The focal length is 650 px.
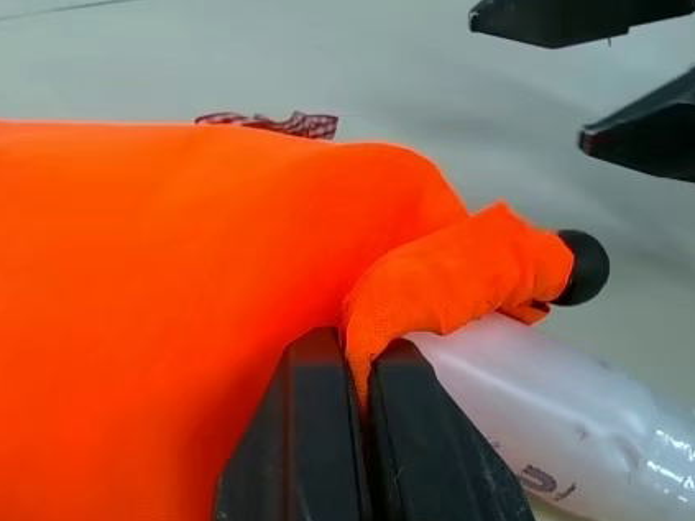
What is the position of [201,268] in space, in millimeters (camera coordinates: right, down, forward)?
(-24, 1, 104)

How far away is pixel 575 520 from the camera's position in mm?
153

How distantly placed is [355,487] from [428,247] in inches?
1.99

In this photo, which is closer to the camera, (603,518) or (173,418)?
(173,418)

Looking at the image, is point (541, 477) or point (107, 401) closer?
point (107, 401)

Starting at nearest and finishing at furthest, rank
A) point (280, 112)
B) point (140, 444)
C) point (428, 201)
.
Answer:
point (140, 444) < point (428, 201) < point (280, 112)

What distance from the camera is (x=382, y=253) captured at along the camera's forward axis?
11.3cm

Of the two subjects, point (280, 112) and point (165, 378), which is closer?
point (165, 378)

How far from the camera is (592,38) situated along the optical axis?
21.5 centimetres

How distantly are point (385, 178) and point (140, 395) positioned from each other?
0.06 metres

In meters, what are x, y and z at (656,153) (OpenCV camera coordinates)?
(0.069, -0.024, 0.155)

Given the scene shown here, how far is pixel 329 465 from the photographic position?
2.53 inches

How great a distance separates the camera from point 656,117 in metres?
0.15

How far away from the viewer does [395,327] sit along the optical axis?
91 mm

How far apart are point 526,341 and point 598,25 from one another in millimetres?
131

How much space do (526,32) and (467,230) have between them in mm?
123

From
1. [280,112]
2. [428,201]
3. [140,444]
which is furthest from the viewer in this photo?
[280,112]

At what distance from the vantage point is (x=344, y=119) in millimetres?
276

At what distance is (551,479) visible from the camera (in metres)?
0.13

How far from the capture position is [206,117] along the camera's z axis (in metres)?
0.26

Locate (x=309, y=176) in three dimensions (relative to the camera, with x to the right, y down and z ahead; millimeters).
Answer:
(-7, -14, 113)

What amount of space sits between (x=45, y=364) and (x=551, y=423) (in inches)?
3.49

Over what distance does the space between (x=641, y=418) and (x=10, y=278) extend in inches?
4.74
